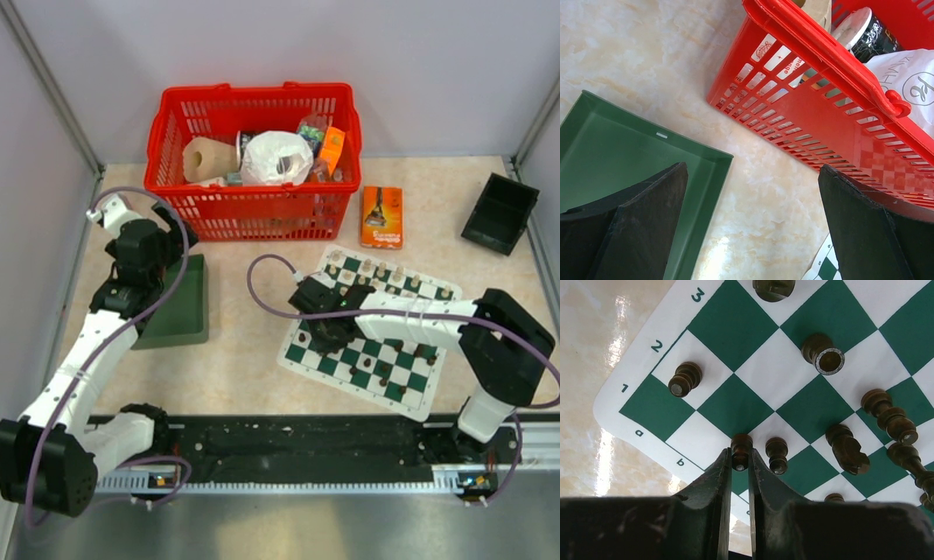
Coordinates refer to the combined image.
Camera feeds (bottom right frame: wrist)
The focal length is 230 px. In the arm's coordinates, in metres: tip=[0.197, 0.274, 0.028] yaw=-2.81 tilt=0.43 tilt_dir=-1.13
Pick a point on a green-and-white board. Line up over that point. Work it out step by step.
Green-and-white board: at (729, 335)
Going straight down, the gripper lands at: (742, 444)
Gap right in the picture: about -0.007 m
Gap up in the picture: about 0.071 m
Picture right, in the arm's axes = (cos(yaw), sin(yaw)) = (cos(-2.81), sin(-2.81)) = (-0.946, -0.326)
Picture up, in the arm's axes = (-sin(yaw), cos(yaw)) = (0.326, -0.946)
Move = gap right * picture right + gap up * picture up = -0.007 * (-0.946, -0.326) + 0.071 * (0.326, -0.946) = (0.030, -0.065) m
New position = tip + move = (0.197, 0.274) + (0.030, -0.065) = (0.227, 0.209) m
Length of the move = sqrt(0.030^2 + (-0.065)^2) = 0.072 m
Lined up before moving (within 0.02 m)? 0.072 >= 0.02, so no
